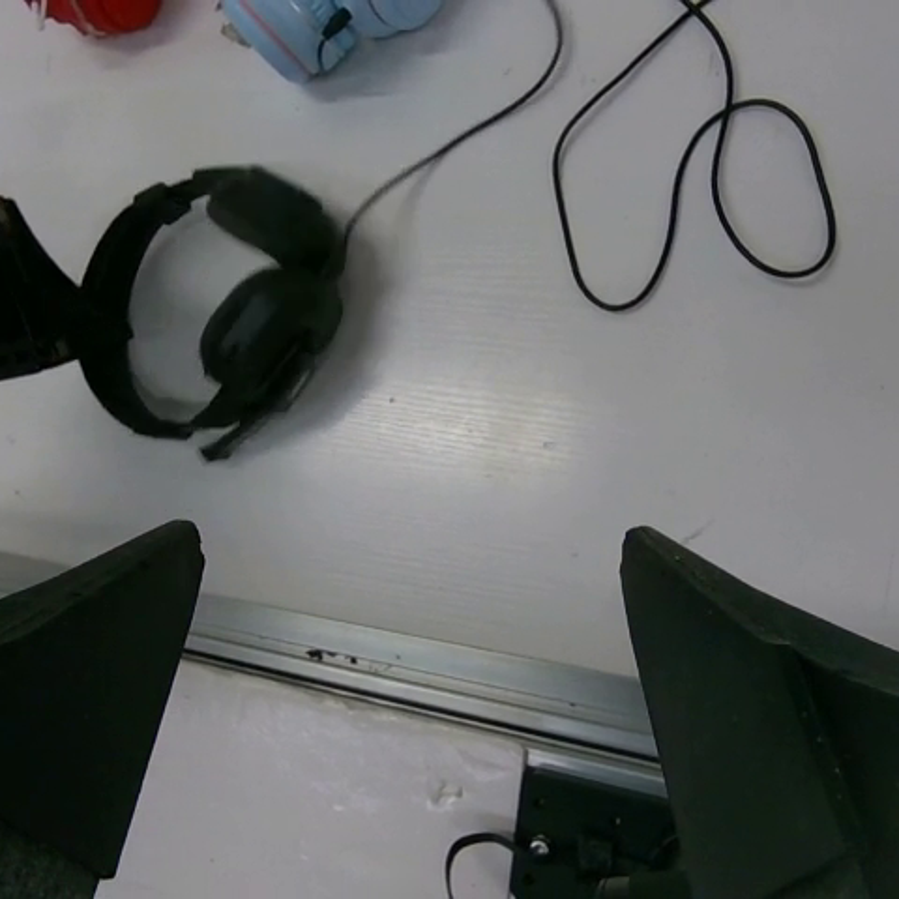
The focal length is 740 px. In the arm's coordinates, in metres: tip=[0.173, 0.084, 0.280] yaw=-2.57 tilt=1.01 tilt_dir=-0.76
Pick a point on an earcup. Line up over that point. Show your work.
Earcup: pixel (280, 29)
Spot straight below the gripper: (603, 525)
Gap right in the picture: about -0.168 m
Gap up in the picture: about 0.283 m
Picture right, in the arm's axes = (cos(yaw), sin(yaw)) = (cos(-2.57), sin(-2.57)) = (-0.841, -0.541)
Picture up, in the arm's axes = (-sin(yaw), cos(yaw)) = (0.541, -0.841)
Move = gap right * picture right + gap up * picture up = -0.168 * (-0.841, -0.541) + 0.283 * (0.541, -0.841) = (0.294, -0.147) m
New position = tip + move = (0.173, 0.084) + (0.294, -0.147) = (0.467, -0.063) m
Length of the move = sqrt(0.294^2 + (-0.147)^2) = 0.329 m
Lined up before moving (within 0.02 m)? 0.329 >= 0.02, so no
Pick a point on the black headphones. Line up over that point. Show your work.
Black headphones: pixel (263, 341)
Spot straight below the gripper: (603, 525)
Gap right in the picture: about -0.171 m
Gap up in the picture: about 0.100 m
Picture right, in the arm's axes = (cos(yaw), sin(yaw)) = (cos(-2.57), sin(-2.57)) = (-0.841, -0.541)
Picture up, in the arm's axes = (-sin(yaw), cos(yaw)) = (0.541, -0.841)
Move = gap right * picture right + gap up * picture up = -0.171 * (-0.841, -0.541) + 0.100 * (0.541, -0.841) = (0.198, 0.008) m
New position = tip + move = (0.173, 0.084) + (0.198, 0.008) = (0.371, 0.092) m
Length of the move = sqrt(0.198^2 + 0.008^2) = 0.198 m
Lined up before moving (within 0.02 m)? 0.198 >= 0.02, so no
